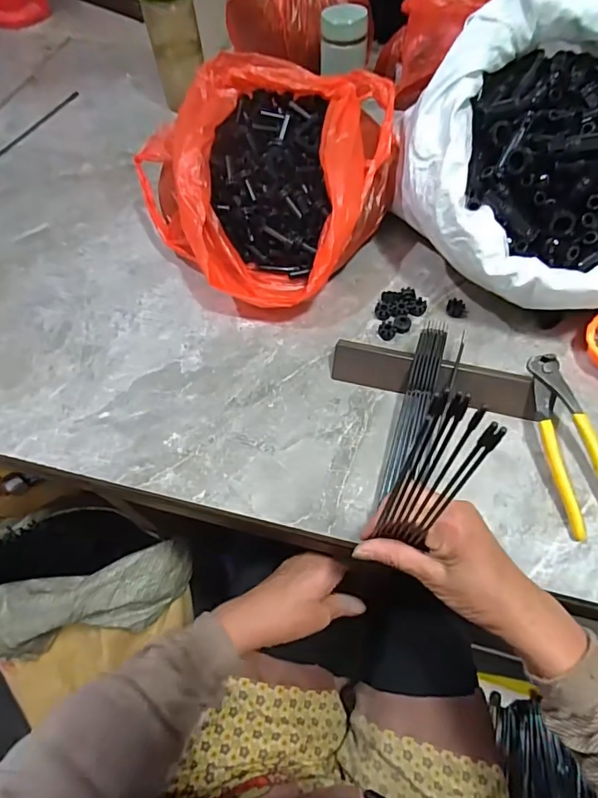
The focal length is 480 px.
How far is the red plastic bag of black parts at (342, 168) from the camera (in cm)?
56.1
